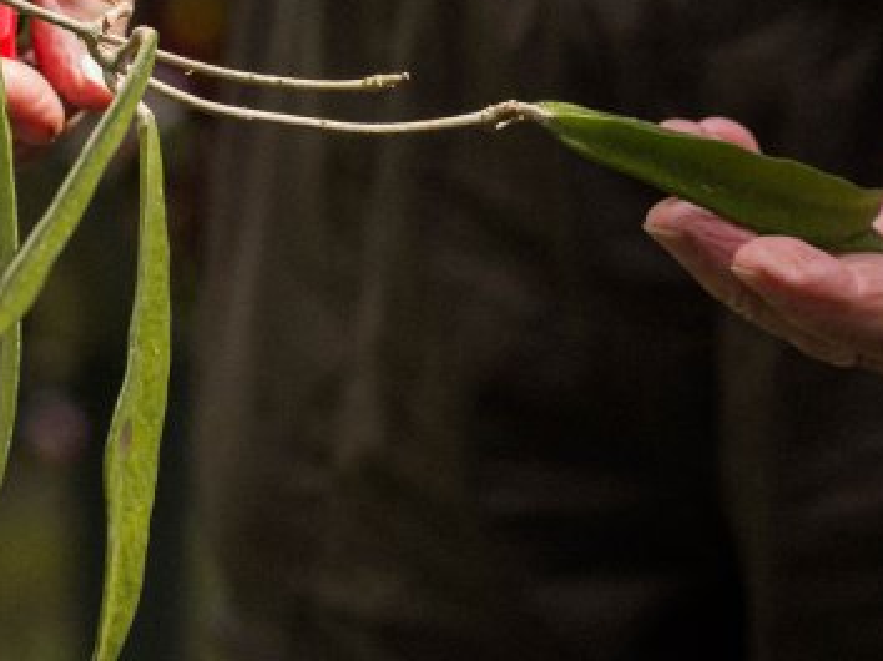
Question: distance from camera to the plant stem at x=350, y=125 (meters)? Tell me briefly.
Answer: 0.86 meters, roughly.

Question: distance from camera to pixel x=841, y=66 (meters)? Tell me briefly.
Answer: 1.25 meters, roughly.

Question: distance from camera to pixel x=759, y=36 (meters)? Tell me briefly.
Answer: 1.27 meters, roughly.

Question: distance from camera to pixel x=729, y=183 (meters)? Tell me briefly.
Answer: 0.91 meters, roughly.

